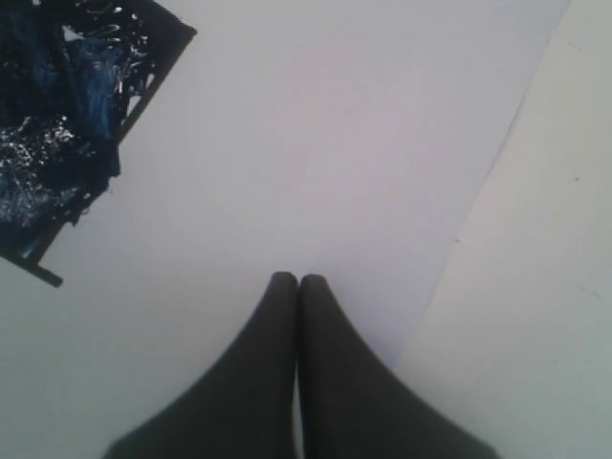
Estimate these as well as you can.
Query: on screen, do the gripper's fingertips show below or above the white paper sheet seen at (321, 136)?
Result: below
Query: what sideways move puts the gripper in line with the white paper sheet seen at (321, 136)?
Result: 0.006 meters to the right
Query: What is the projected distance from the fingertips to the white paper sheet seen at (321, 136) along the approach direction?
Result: 0.039 meters
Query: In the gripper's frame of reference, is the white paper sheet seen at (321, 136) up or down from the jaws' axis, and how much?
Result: 0.043 meters up
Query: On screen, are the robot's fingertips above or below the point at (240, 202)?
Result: below
